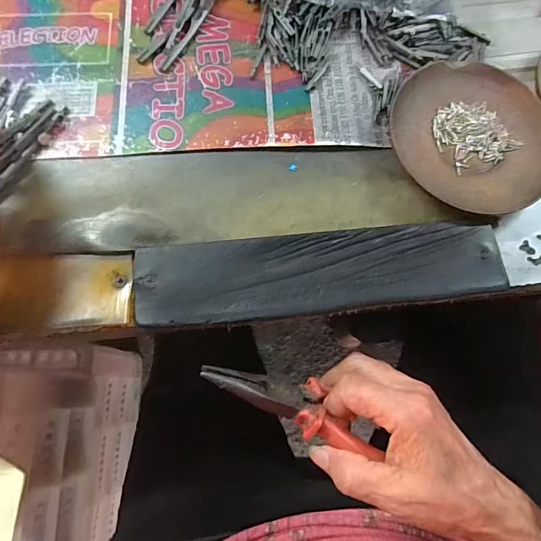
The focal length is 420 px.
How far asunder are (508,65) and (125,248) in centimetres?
30.9

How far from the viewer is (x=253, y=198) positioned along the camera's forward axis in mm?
282

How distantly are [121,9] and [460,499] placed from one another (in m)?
0.401

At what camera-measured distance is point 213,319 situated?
9.96 inches

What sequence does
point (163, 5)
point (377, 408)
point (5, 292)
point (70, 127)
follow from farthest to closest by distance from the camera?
1. point (163, 5)
2. point (70, 127)
3. point (5, 292)
4. point (377, 408)

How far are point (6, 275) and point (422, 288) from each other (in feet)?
0.838

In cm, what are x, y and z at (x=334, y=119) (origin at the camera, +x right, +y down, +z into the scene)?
(4.6, -10.8, 29.4)

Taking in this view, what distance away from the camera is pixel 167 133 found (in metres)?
0.294

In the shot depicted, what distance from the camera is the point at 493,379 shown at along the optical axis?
496 mm

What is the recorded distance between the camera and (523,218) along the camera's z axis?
0.279m

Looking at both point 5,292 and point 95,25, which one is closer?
point 5,292

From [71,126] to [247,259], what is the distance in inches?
6.29

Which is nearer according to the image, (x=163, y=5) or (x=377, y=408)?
(x=377, y=408)

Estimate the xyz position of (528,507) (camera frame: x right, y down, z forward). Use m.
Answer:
(0.145, 0.132, 0.237)

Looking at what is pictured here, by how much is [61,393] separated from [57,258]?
0.370 metres

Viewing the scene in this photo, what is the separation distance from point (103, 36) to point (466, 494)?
387 millimetres

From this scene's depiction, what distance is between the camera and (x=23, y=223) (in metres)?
0.276

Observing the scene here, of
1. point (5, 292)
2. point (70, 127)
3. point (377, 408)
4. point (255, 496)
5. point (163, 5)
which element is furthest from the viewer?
point (255, 496)

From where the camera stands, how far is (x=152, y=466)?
1.395 feet

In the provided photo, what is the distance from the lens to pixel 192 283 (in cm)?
25.8

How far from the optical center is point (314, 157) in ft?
0.950

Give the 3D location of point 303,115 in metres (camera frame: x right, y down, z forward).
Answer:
(0.024, -0.111, 0.296)

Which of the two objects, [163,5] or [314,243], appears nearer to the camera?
[314,243]
